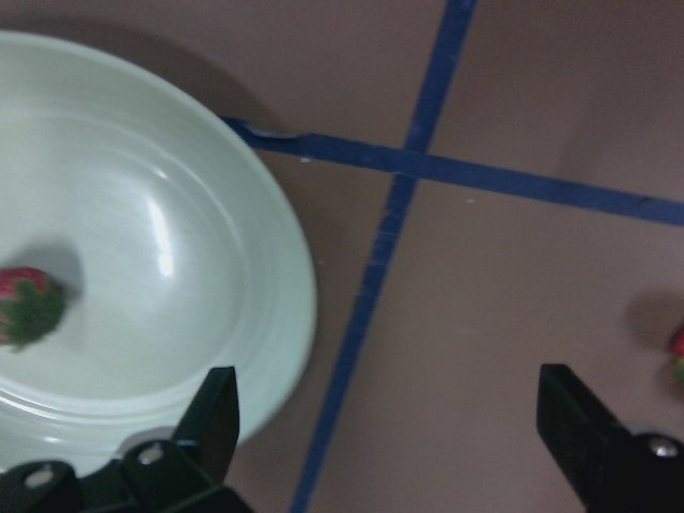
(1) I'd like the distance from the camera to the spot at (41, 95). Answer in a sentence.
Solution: From the viewpoint of this photo, the spot at (41, 95) is 16.2 centimeters away.
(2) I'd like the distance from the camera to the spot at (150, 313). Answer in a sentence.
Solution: From the viewpoint of this photo, the spot at (150, 313) is 21.2 centimeters away.
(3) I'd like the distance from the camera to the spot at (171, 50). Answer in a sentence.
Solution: From the viewpoint of this photo, the spot at (171, 50) is 16.8 centimeters away.
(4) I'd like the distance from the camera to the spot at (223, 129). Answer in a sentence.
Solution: From the viewpoint of this photo, the spot at (223, 129) is 15.6 centimeters away.
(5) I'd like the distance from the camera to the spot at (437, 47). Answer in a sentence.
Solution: From the viewpoint of this photo, the spot at (437, 47) is 17.1 centimeters away.
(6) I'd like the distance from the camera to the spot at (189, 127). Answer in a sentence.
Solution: From the viewpoint of this photo, the spot at (189, 127) is 16.2 centimeters away.
